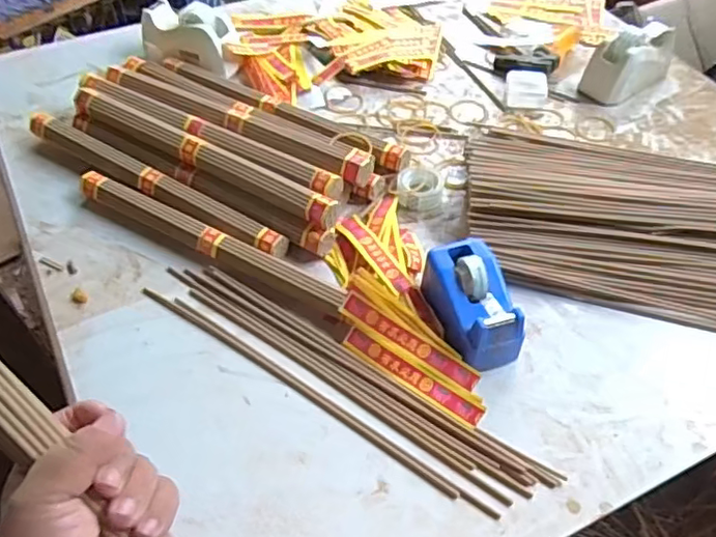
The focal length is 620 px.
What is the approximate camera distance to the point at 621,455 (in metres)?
0.444

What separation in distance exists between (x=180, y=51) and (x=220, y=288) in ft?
1.147

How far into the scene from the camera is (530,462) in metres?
0.438

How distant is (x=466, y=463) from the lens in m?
0.438

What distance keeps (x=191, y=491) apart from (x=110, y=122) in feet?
1.304

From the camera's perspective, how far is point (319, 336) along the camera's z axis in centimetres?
51.1

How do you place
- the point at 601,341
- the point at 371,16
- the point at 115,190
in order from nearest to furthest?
1. the point at 601,341
2. the point at 115,190
3. the point at 371,16

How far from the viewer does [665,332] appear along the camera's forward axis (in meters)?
0.530

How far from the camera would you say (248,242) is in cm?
55.9

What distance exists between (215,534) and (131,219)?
12.41 inches

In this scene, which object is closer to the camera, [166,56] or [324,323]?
[324,323]

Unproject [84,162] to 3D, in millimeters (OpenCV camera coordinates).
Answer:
(-267, -100, 629)

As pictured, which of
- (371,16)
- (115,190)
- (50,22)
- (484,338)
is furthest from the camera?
(50,22)

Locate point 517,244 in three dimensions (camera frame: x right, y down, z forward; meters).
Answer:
(0.144, -0.019, 0.567)

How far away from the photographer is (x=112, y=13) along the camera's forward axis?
1412 millimetres

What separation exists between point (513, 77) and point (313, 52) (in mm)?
240

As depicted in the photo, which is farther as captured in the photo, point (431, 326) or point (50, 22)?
point (50, 22)

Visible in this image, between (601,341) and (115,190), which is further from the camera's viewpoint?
(115,190)

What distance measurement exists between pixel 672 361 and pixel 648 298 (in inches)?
2.60

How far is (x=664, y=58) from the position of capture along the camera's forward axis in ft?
2.528

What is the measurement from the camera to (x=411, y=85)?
2.521ft

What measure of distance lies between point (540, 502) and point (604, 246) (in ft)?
0.832

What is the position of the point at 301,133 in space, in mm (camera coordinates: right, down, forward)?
(-58, -133, 658)
